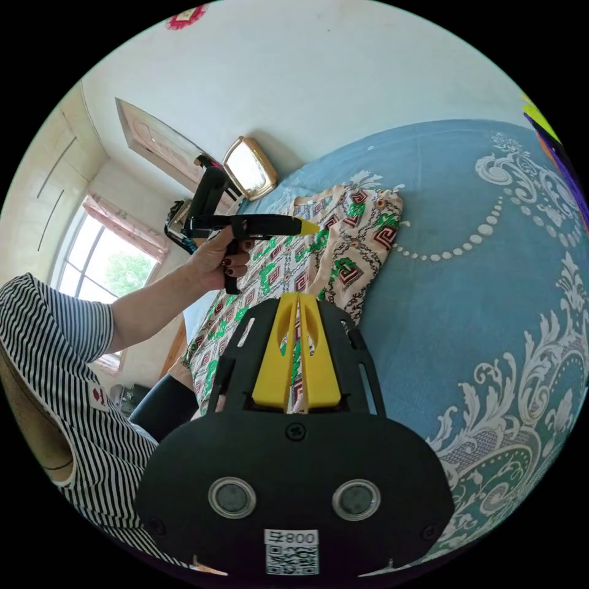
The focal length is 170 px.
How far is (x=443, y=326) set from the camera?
0.16 m

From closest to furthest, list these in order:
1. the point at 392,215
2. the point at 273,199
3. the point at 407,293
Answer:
the point at 407,293 < the point at 392,215 < the point at 273,199

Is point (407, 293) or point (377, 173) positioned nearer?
point (407, 293)

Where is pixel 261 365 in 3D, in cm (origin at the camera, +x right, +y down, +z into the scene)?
(-1.5, 2.9, 7.2)

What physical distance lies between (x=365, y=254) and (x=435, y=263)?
120 mm

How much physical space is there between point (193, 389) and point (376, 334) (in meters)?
0.74

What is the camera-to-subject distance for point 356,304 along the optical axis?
0.25 meters

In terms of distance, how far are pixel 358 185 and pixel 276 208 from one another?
507 millimetres

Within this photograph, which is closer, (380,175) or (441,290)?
(441,290)

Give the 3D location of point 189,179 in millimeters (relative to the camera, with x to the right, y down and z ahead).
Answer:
(-1649, -1878, 1976)

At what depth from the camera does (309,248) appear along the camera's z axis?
415 mm

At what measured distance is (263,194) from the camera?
1178 mm

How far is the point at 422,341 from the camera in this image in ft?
0.57

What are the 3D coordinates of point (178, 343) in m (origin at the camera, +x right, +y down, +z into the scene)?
(-2.950, 1.091, 3.666)

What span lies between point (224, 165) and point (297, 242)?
1339 mm

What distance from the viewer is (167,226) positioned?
2.42 m

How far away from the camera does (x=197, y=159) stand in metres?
1.18

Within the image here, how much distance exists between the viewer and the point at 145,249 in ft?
9.70

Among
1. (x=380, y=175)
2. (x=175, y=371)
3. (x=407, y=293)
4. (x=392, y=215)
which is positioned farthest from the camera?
(x=175, y=371)

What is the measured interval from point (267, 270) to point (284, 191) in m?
0.60

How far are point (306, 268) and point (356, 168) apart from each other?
417 mm

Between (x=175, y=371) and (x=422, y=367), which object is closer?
(x=422, y=367)

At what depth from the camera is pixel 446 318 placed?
0.16 meters
